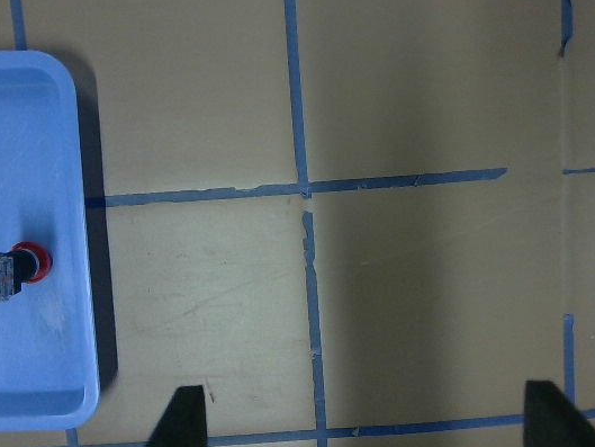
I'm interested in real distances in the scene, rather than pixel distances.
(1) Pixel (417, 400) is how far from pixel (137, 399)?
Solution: 0.268 metres
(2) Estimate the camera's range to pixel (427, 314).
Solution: 0.489 metres
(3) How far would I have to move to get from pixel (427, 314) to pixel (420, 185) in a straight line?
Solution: 0.122 metres
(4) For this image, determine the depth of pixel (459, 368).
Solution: 0.496 metres
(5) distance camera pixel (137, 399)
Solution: 0.511 metres
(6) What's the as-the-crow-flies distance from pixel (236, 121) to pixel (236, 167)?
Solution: 0.041 metres
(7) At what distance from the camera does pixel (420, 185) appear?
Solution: 0.471 metres
